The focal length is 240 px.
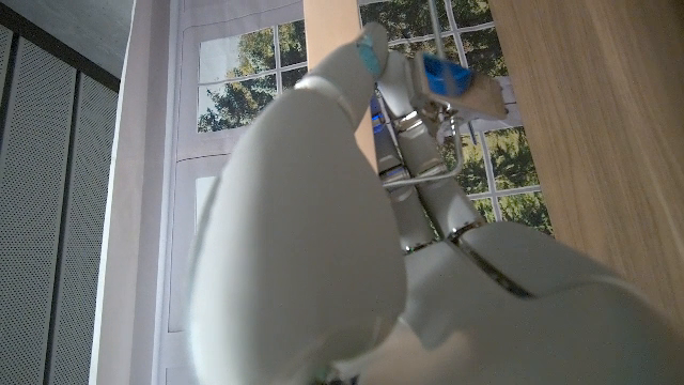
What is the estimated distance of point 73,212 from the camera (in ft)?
3.275

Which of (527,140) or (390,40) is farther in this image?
(390,40)

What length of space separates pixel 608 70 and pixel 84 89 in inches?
69.62

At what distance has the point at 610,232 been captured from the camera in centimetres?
32.3

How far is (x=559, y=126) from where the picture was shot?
1.243 feet

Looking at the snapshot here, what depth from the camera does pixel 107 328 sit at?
0.473 meters

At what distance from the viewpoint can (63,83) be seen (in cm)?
105.0

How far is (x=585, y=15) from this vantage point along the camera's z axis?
1.036ft

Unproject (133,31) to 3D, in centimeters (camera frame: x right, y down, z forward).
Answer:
(-54.6, -41.1, 63.9)

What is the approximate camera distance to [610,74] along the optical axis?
11.62 inches

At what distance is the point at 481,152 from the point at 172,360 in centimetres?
69.6

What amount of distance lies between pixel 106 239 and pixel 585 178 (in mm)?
878

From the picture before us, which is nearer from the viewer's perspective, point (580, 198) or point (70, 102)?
point (580, 198)

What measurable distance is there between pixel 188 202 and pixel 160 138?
0.579 ft

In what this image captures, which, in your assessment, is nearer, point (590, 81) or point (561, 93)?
point (590, 81)

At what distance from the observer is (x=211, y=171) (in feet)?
1.727

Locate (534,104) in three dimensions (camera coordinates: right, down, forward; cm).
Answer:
(35.2, -15.3, 42.2)
